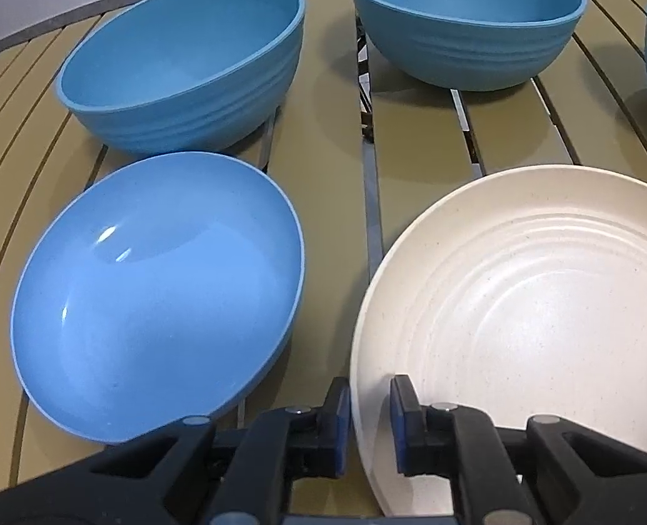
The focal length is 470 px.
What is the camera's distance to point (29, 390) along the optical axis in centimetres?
16.4

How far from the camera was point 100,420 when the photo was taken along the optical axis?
170mm

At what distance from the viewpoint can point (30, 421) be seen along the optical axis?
7.46 inches

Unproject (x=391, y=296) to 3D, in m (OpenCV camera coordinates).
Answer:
(0.026, 0.013, 0.176)

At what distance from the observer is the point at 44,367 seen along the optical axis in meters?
0.181

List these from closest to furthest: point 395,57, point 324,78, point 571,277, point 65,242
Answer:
point 571,277 → point 65,242 → point 395,57 → point 324,78

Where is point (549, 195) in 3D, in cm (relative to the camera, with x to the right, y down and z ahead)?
(10.3, -3.2, 19.5)

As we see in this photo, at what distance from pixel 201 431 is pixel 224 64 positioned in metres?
0.274

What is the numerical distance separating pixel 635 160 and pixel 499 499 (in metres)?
0.255

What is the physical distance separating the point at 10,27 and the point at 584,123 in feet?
7.776

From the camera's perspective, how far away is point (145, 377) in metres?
0.193

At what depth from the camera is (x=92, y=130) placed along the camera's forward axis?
0.722ft

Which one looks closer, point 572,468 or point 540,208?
point 572,468

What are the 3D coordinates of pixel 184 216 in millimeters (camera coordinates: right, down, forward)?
(-72, -24, 233)

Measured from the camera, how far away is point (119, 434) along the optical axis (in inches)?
6.35

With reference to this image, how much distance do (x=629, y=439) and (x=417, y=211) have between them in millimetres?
147

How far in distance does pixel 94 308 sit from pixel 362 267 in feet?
0.439

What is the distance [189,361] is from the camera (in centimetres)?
19.5

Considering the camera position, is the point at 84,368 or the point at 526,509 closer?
the point at 526,509

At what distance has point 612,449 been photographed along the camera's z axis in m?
0.072

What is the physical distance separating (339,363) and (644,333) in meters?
0.138

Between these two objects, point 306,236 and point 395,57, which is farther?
point 395,57

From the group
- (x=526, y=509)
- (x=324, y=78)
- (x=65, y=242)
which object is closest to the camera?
(x=526, y=509)
